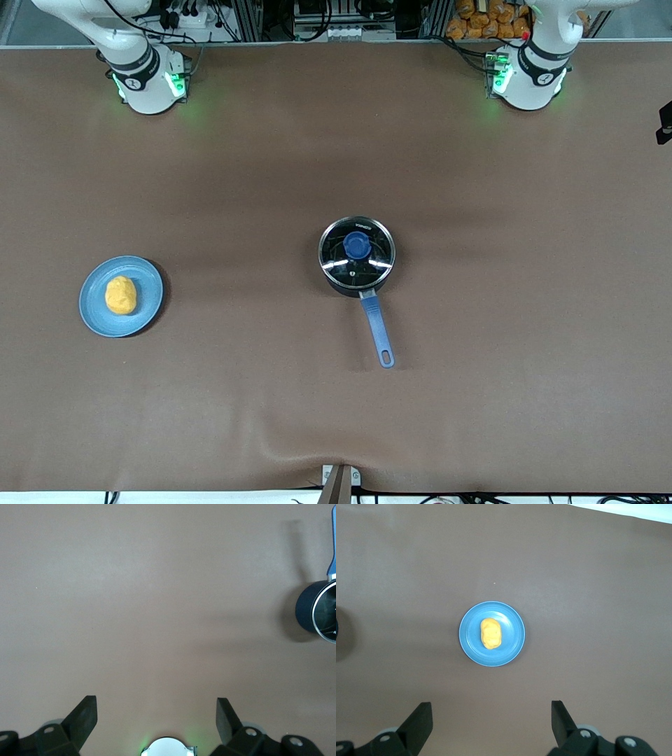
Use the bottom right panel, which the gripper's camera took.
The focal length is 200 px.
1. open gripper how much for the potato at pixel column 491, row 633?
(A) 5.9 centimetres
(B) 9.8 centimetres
A
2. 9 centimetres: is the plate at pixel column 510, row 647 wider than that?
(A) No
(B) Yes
B
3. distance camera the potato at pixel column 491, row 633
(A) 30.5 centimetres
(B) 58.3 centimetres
B
